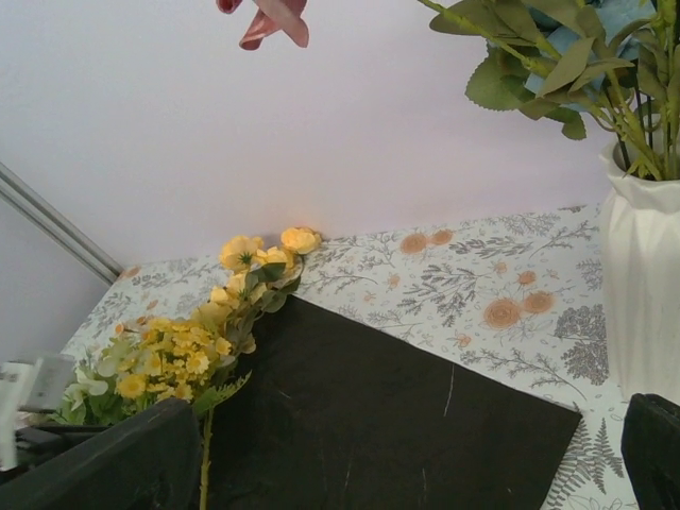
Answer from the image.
Operator: Laying a cloth over one half of the frame, right or left, which half leaves the vase covered?
Robot: right
Operator: In a list sorted by increasing x-coordinate, would an object exactly at the image centre come after or before the vase?
Robot: before
